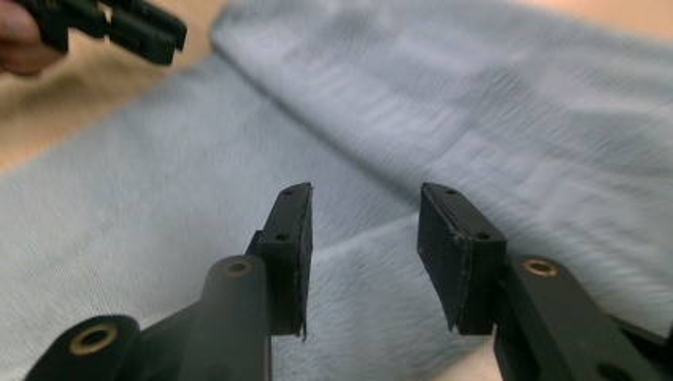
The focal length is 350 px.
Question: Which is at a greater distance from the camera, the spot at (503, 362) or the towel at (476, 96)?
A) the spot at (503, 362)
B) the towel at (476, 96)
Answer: B) the towel at (476, 96)

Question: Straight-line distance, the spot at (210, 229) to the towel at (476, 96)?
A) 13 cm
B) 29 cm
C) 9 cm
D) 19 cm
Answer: D) 19 cm

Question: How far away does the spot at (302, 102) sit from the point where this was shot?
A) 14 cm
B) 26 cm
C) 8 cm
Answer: B) 26 cm

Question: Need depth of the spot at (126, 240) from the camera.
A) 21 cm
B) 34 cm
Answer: A) 21 cm

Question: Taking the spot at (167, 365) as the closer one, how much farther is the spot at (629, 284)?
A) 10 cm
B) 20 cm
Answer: A) 10 cm

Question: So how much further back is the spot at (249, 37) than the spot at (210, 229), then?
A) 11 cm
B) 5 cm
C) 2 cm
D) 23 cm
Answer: A) 11 cm

